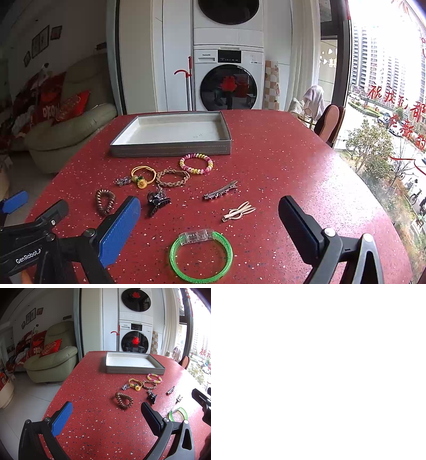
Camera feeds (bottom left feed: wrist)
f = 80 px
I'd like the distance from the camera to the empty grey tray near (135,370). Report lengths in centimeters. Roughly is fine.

33

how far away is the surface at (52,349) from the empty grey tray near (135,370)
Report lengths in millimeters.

1334

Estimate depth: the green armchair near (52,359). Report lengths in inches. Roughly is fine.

34

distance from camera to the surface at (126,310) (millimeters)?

945

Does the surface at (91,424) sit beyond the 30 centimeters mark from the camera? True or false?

false

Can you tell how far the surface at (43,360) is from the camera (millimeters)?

879

